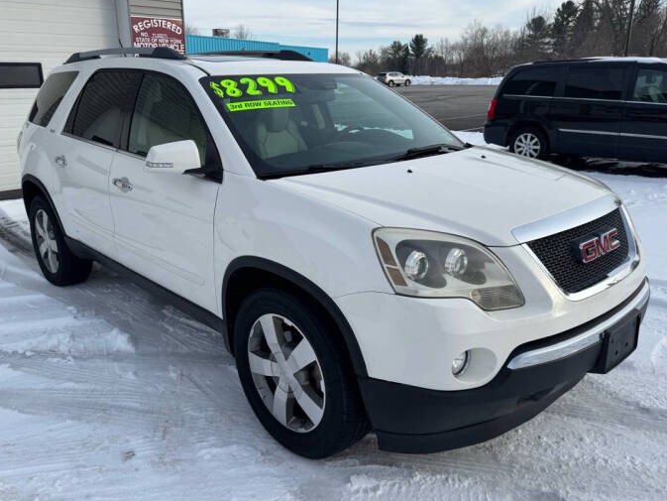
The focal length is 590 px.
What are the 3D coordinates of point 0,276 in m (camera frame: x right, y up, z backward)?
(-3.02, -0.23, -5.24)

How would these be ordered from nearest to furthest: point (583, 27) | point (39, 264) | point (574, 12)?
point (39, 264), point (583, 27), point (574, 12)

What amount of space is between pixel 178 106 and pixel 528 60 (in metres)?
68.0

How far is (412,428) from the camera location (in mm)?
2290

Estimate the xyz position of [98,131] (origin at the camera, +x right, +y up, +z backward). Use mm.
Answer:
(-1601, 810, -3970)

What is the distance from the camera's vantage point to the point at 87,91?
167 inches

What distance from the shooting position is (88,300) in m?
4.67

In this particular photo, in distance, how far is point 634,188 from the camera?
317 inches

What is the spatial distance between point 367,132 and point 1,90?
7725mm

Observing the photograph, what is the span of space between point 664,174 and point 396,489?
850 cm

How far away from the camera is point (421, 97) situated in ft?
106

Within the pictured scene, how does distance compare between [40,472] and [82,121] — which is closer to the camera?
[40,472]

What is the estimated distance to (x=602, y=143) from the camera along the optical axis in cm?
932

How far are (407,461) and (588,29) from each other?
166 feet

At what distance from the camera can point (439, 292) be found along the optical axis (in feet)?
7.20

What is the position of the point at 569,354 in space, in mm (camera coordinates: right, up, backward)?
(916, -405, -2342)

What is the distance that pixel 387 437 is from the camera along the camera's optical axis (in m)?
2.36

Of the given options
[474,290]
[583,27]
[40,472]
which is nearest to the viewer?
[474,290]

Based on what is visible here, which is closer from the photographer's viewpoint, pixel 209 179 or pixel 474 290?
pixel 474 290

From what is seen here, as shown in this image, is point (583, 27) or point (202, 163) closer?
point (202, 163)

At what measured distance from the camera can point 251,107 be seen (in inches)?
124

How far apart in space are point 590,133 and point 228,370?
7.87m

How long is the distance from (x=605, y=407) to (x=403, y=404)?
1.50 metres
